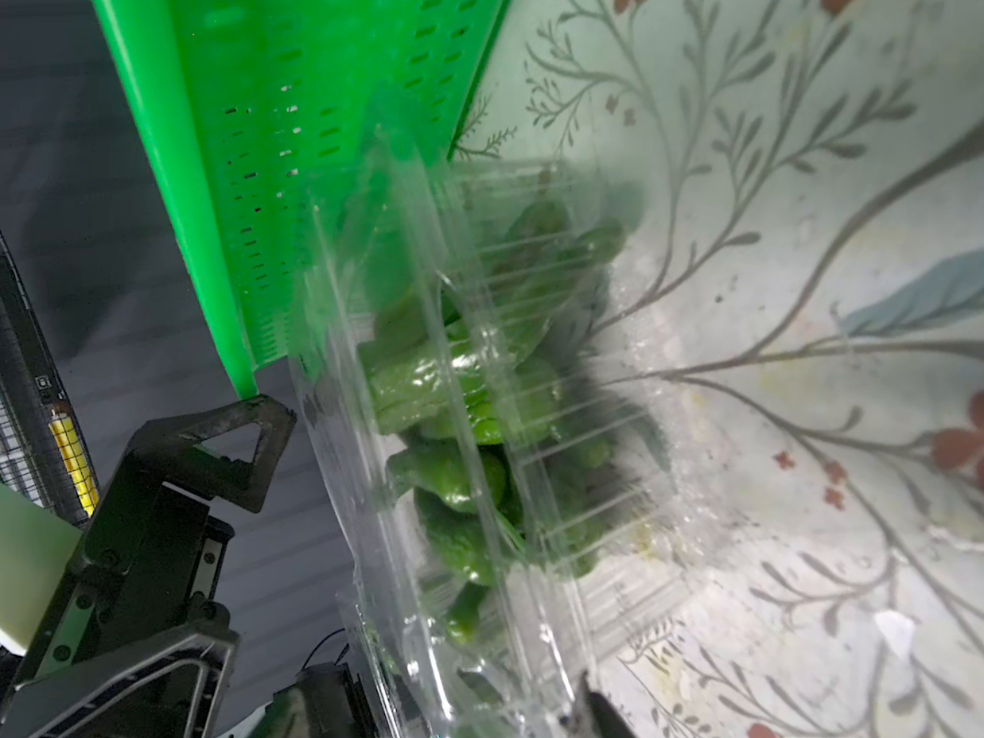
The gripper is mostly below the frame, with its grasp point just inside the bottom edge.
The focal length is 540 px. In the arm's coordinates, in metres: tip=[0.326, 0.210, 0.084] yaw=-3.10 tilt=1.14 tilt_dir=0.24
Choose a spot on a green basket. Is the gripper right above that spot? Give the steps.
Green basket: at (255, 40)
Going straight down, the gripper lands at: (765, 561)
Error right in the picture: about -0.095 m
Error up in the picture: about 0.089 m
Picture right, in the arm's axes = (cos(yaw), sin(yaw)) = (cos(-3.10), sin(-3.10)) = (-0.999, -0.042)
Picture up, in the arm's axes = (-sin(yaw), cos(yaw)) = (0.042, -0.999)
Move = error right * picture right + error up * picture up = -0.095 * (-0.999, -0.042) + 0.089 * (0.042, -0.999) = (0.099, -0.085) m
New position = tip + move = (0.326, 0.210) + (0.099, -0.085) = (0.425, 0.125) m
Distance to move = sqrt(0.099^2 + (-0.085)^2) = 0.130 m
Lined up (within 0.02 m)? 0.130 >= 0.02, so no
